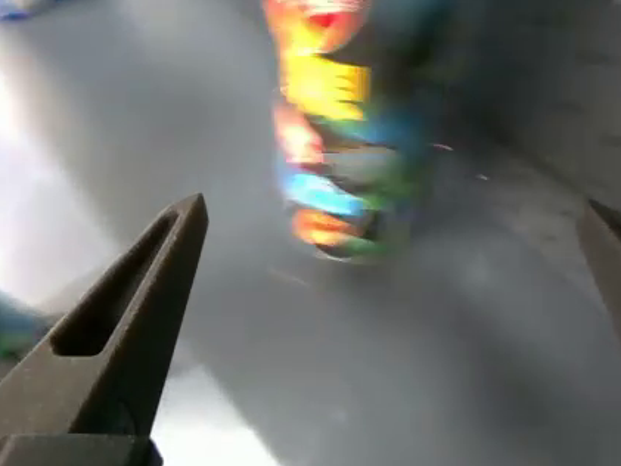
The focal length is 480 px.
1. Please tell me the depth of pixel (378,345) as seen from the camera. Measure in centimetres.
25.7 cm.
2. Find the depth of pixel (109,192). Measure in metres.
Close to 0.314 m.
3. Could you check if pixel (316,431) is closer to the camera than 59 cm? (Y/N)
Y
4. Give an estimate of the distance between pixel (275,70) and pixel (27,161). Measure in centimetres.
I get 17.4 cm.
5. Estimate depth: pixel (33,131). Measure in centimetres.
34.5 cm or so.
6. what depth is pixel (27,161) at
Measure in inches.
Roughly 13.1 in.
